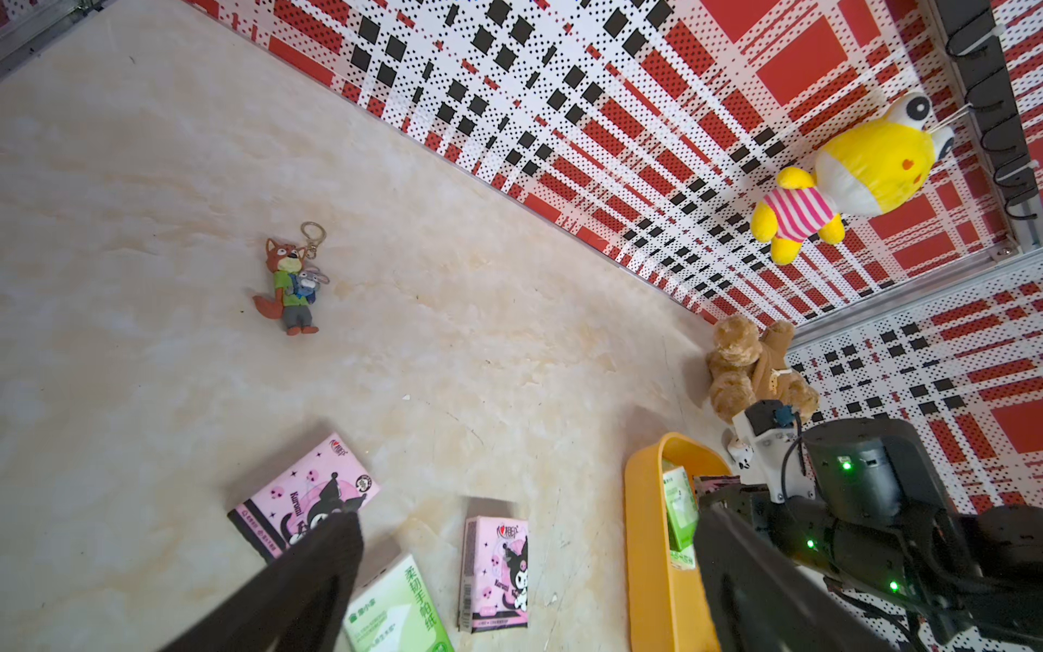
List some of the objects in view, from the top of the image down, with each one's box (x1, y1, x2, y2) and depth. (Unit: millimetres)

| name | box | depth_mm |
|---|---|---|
| yellow plush toy | [751, 92, 954, 265] | 429 |
| fox keychain | [253, 222, 329, 336] | 300 |
| brown plush toy | [707, 315, 819, 424] | 644 |
| yellow plastic bin | [625, 432, 731, 652] | 341 |
| pink tissue pack | [228, 433, 380, 562] | 249 |
| green tissue pack | [663, 467, 698, 570] | 419 |
| pink tissue pack | [459, 517, 529, 633] | 295 |
| green tissue pack | [344, 554, 454, 652] | 248 |

